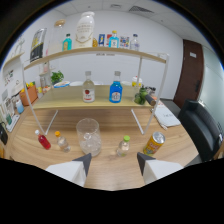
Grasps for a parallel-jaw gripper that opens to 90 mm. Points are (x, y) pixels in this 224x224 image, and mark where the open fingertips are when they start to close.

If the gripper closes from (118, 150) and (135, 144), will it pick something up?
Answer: No

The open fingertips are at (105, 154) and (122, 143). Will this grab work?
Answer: No

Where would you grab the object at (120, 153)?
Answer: [[116, 147], [132, 141]]

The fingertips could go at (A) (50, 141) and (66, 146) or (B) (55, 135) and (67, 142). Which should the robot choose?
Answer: B

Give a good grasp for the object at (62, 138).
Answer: [[52, 137], [68, 141]]

